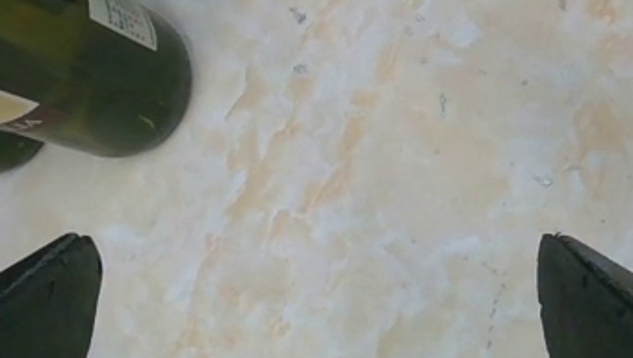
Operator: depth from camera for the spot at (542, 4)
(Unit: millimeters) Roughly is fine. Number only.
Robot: 317
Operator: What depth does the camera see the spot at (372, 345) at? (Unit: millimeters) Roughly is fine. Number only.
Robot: 324
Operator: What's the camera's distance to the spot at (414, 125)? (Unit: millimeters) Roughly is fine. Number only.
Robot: 331
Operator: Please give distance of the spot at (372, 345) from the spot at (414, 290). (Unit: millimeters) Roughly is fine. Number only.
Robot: 28
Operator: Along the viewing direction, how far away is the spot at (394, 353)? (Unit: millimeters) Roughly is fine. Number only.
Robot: 320
